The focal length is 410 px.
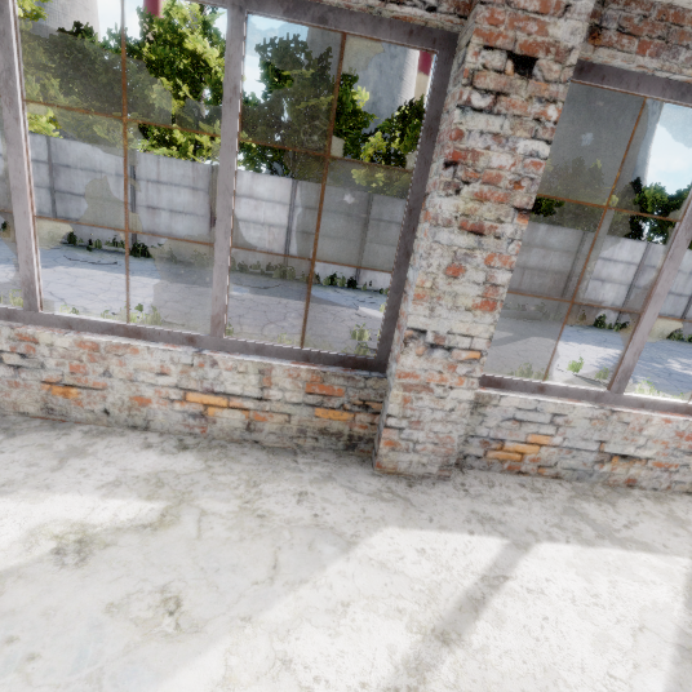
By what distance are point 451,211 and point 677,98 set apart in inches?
64.8

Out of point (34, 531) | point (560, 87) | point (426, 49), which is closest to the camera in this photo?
point (34, 531)

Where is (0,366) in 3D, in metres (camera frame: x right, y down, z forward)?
(-2.47, 0.15, 2.92)

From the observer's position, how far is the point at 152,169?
15795mm

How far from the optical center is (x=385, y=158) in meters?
20.6

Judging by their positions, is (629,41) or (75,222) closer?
(629,41)

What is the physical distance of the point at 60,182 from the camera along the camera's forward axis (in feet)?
51.9

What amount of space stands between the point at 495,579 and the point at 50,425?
321cm

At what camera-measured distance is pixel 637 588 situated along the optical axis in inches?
96.8

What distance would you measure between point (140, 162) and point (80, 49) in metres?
5.97

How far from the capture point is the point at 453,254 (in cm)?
263

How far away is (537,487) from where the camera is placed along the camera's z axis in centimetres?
331

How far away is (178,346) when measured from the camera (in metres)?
3.02

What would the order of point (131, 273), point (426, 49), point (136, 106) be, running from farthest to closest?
point (136, 106)
point (131, 273)
point (426, 49)

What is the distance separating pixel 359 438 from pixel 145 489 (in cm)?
155

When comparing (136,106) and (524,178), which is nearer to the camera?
(524,178)

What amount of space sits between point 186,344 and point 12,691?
2.05 meters

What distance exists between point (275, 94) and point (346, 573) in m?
21.2

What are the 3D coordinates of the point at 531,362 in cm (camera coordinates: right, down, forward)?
(499, 46, 1120)

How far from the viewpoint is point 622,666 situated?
1.96m

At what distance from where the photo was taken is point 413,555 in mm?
2403

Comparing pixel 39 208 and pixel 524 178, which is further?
pixel 39 208

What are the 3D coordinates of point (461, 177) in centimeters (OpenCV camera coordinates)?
(68, -99, 249)
